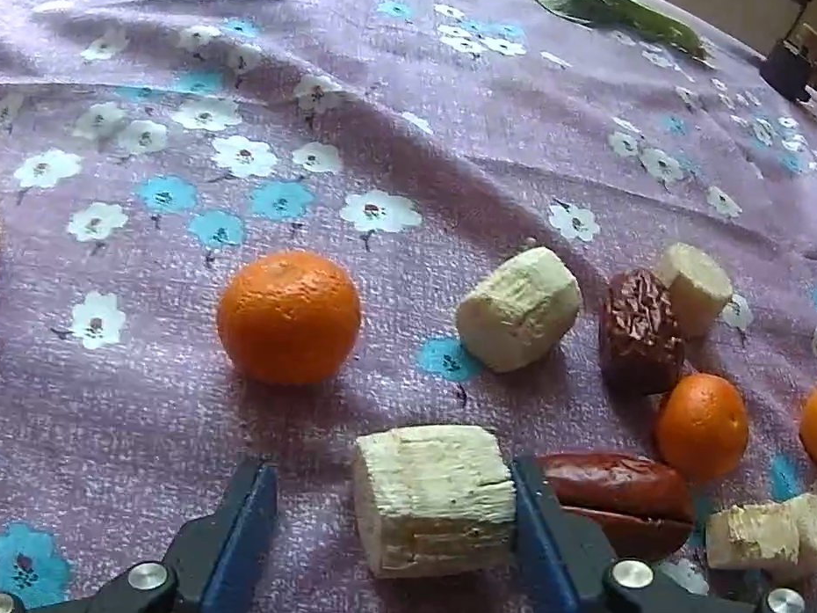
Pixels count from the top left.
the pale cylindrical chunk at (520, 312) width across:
3.9 cm
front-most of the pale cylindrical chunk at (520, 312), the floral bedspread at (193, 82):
the pale cylindrical chunk
